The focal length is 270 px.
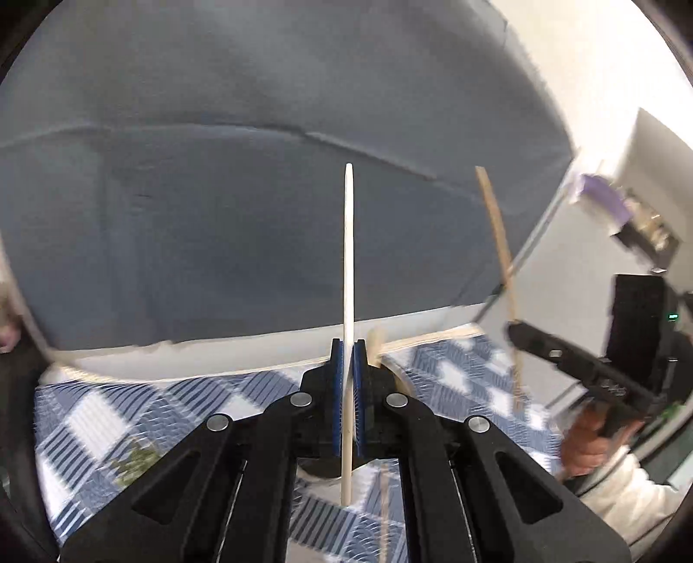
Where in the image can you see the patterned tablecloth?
[100,416]

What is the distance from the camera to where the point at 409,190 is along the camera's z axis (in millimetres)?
348

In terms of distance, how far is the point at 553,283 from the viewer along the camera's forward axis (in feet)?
2.291

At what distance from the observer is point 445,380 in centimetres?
49.5

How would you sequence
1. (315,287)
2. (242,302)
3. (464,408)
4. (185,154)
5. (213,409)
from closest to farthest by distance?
(185,154) → (213,409) → (242,302) → (315,287) → (464,408)

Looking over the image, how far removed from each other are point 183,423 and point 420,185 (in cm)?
44.9

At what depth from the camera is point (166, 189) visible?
0.200m

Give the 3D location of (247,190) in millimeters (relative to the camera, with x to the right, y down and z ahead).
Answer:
(-98, -92, 246)

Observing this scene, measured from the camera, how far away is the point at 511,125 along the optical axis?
34.0 cm

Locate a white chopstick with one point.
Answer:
(349, 260)

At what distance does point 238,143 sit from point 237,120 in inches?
0.90

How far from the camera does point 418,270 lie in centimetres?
49.8

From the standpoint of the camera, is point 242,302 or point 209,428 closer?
point 209,428

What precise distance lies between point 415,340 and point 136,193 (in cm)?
55.7

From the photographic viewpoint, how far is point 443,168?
346mm

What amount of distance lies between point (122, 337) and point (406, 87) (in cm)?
48.8

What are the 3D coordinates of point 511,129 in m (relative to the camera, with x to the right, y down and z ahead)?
(0.293, -0.270, 0.346)

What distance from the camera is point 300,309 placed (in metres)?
0.420

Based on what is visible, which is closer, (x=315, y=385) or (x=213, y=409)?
(x=315, y=385)
